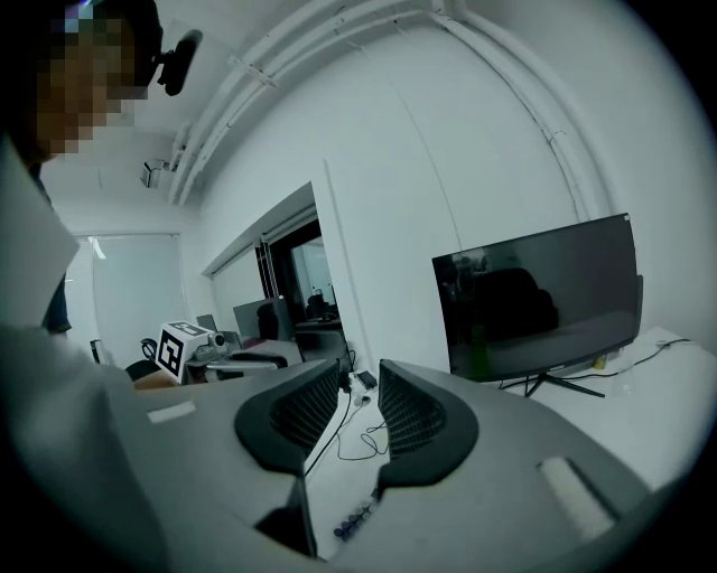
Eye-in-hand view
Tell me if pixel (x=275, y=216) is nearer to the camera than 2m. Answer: yes
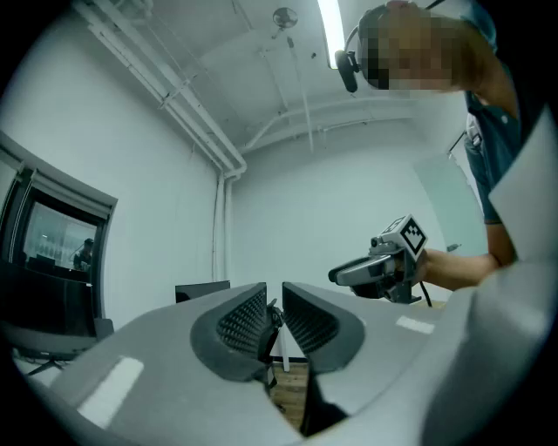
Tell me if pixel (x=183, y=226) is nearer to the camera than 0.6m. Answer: no
